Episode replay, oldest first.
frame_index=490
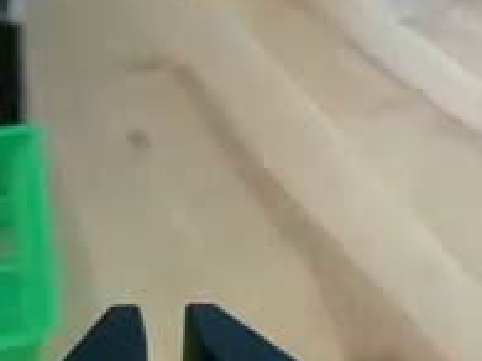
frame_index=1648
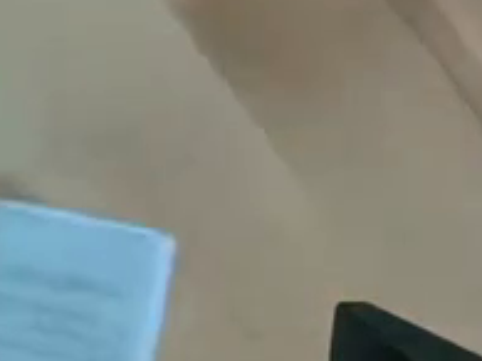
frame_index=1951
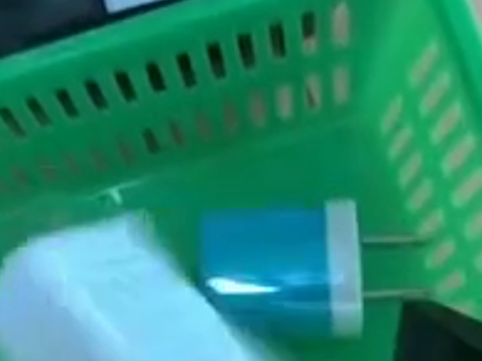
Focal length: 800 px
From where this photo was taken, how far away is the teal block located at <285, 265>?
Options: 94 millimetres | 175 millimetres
175 millimetres
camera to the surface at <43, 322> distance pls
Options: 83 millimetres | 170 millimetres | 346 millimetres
170 millimetres
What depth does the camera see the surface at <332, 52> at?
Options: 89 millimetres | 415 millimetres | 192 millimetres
192 millimetres
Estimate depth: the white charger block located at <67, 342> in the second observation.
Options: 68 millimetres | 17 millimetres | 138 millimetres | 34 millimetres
138 millimetres
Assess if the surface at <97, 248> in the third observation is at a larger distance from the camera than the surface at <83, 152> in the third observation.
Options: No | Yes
No
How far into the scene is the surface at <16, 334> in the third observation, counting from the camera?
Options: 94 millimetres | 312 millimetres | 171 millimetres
171 millimetres
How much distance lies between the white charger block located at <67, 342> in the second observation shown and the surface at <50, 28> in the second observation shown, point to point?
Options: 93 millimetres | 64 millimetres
64 millimetres
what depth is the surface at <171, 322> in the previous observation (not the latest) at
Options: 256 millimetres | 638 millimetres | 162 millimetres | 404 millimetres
162 millimetres
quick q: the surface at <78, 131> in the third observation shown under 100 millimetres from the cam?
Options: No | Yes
No
